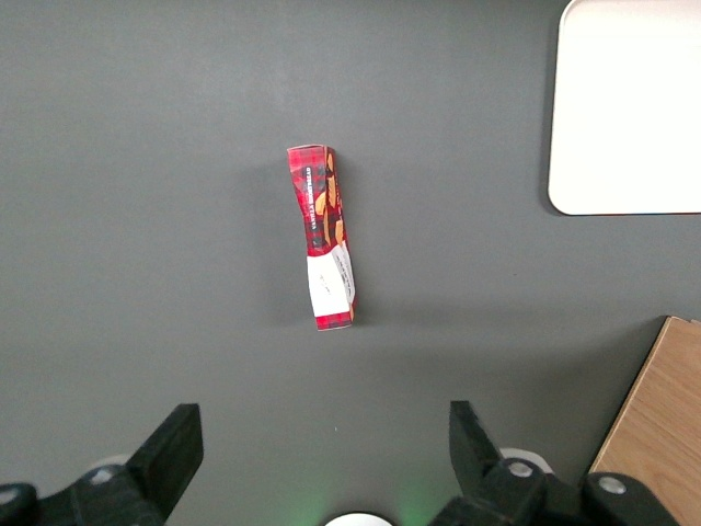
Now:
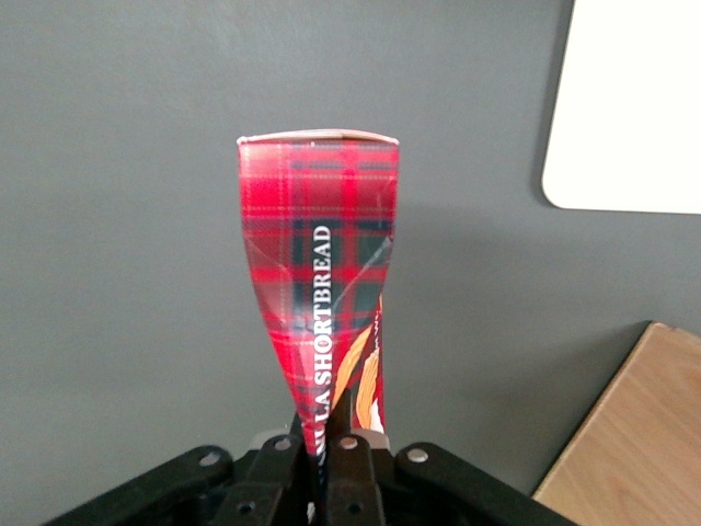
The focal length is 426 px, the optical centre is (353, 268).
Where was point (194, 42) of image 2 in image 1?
[259, 103]
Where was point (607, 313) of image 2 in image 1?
[624, 310]
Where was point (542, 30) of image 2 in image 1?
[534, 72]
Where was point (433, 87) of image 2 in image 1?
[448, 123]
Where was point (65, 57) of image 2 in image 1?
[164, 122]
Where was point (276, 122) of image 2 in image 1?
hidden
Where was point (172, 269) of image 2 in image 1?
[239, 284]
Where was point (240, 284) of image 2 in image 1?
[295, 295]
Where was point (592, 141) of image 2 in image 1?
[588, 158]
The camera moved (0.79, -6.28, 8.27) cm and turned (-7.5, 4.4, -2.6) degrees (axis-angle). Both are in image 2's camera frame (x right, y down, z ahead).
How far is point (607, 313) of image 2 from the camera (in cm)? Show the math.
Match in image 1: (624, 310)
Lens distortion: small
Corrected for the turn = (624, 310) rotated by (7.5, -4.4, 2.6) degrees = (578, 264)
Shift in y = 264 - 313 = -49 px
Pixels from centre = 264 - 268 = -4 px
Depth = (focal length × move down - pixels from centre × move ahead) / shift = (426 × (-6.28) - (-4) × 8.27) / (-49) = (-2675.28 - (-33.08)) / (-49) = -2642.2 / (-49) = 53.9 cm
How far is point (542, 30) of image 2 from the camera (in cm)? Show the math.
Match in image 1: (534, 72)
Lens distortion: small
Corrected for the turn = (534, 72) rotated by (7.5, -4.4, 2.6) degrees = (518, 16)
Shift in x = 518 - 542 = -24 px
Pixels from centre = 518 - 353 = 165 px
Depth = (focal length × move right - pixels from centre × move ahead) / shift = (426 × 0.79 - 165 × 8.27) / (-24) = (336.54 - 1364.55) / (-24) = -1028.01 / (-24) = 42.8 cm
